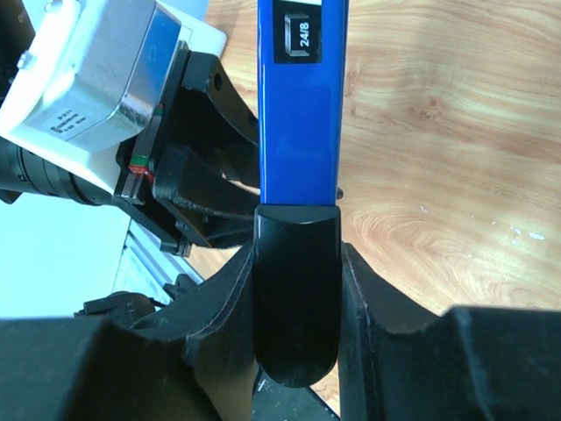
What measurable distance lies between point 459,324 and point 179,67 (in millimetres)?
159

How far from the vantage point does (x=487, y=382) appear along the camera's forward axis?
0.108 feet

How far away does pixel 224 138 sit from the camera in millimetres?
195

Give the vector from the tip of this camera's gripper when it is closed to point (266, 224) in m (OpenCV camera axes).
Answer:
(-0.004, -0.013, -0.035)

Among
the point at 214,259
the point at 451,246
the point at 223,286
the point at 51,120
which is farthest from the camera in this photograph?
the point at 214,259

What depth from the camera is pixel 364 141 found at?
1.111ft

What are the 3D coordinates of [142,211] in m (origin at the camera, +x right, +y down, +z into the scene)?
(-0.063, 0.001, 0.174)

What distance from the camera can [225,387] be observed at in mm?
84

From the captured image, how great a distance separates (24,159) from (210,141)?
0.09 meters

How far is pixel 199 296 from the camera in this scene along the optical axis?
0.305 feet

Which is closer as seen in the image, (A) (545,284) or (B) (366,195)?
(A) (545,284)

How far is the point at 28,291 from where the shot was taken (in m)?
0.63

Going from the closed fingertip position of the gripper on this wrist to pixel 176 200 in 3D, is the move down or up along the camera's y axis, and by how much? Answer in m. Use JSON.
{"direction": "up", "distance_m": 0.021}

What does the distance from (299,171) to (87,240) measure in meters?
0.64

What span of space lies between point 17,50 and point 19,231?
517 mm

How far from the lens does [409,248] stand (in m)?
0.30

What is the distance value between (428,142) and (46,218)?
0.58 m

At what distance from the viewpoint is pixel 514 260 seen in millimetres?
242

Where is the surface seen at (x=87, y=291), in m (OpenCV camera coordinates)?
(-0.349, 0.147, 0.692)

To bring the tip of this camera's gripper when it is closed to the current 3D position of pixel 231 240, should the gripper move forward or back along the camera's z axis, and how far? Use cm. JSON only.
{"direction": "forward", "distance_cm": 7.9}

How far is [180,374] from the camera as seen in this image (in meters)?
0.05

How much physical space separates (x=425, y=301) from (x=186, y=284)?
0.34 metres

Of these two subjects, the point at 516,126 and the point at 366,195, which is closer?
the point at 516,126

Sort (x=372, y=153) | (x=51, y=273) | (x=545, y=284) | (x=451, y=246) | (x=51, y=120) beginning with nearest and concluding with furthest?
1. (x=51, y=120)
2. (x=545, y=284)
3. (x=451, y=246)
4. (x=372, y=153)
5. (x=51, y=273)

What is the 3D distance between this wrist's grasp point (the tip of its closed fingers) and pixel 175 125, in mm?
74

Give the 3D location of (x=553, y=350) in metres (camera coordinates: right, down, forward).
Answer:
(0.023, 0.012, 0.031)

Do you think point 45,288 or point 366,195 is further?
point 45,288
